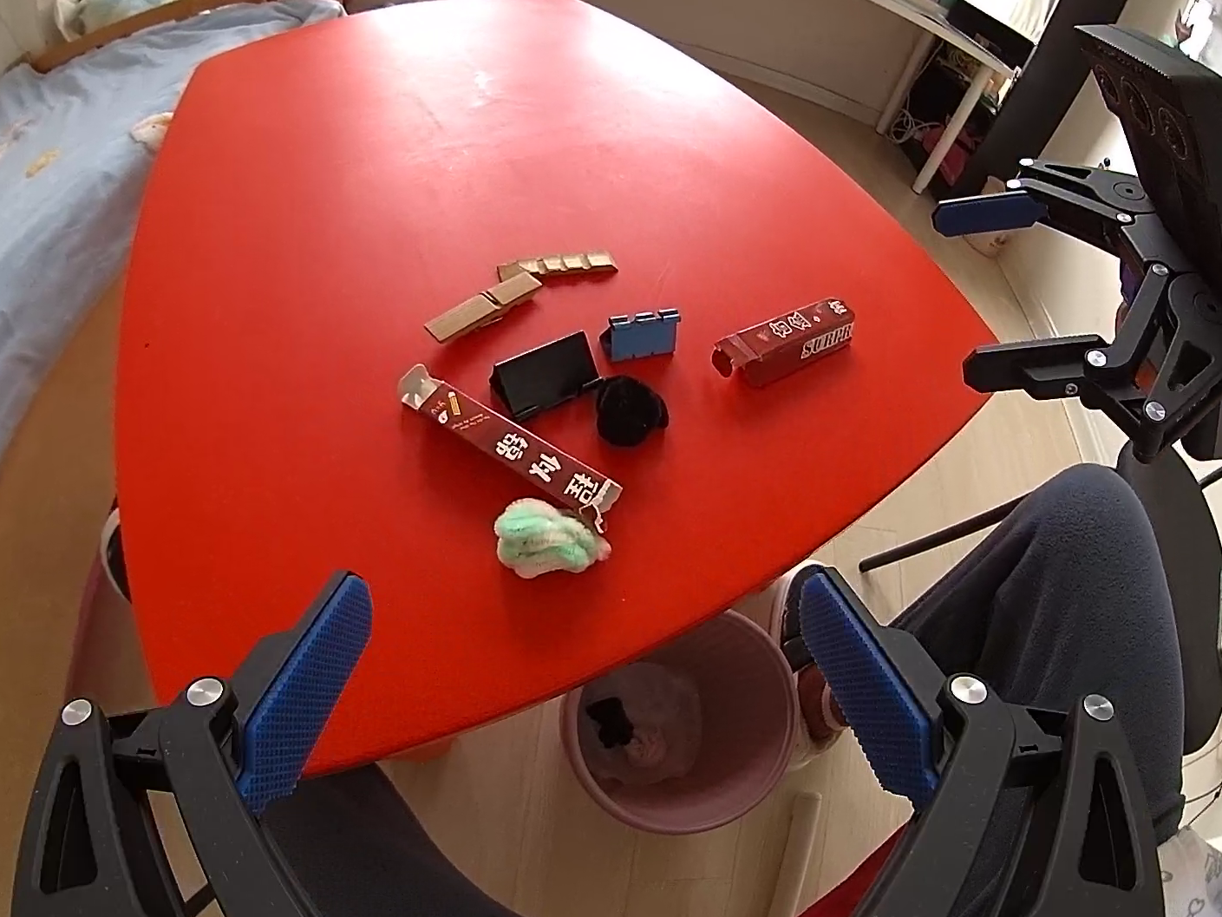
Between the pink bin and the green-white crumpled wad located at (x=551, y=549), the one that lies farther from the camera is the pink bin.
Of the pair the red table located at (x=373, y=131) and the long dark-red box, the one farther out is the red table.
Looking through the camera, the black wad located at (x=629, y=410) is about 0.201 m away.
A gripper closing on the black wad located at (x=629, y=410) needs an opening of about 0.029 m.
